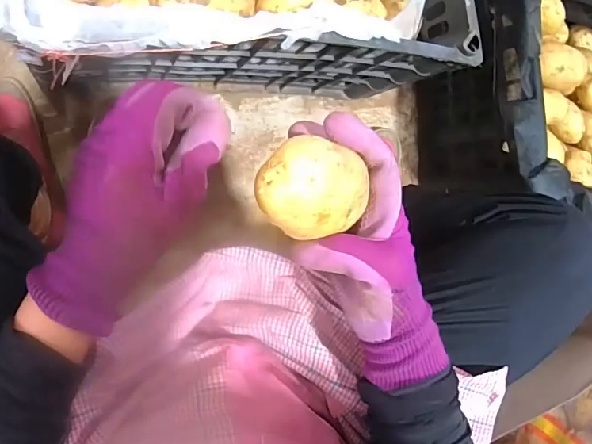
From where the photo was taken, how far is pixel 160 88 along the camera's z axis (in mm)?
248

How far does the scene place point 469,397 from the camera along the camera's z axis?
0.39 meters

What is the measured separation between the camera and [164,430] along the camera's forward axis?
0.32m

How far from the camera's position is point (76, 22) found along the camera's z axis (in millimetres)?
349

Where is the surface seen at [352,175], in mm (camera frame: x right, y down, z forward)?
(33, -27, 281)

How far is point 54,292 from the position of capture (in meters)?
0.24

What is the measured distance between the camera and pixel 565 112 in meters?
0.66

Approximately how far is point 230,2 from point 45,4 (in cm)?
17.9

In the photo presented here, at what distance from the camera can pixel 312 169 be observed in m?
0.26

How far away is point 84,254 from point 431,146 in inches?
26.56

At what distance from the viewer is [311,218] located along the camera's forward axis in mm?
274

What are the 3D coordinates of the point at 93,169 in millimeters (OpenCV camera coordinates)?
(-105, -28, 240)

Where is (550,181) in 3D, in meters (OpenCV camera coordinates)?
(0.319, -0.047, 0.543)

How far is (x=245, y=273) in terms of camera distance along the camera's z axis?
43.7cm
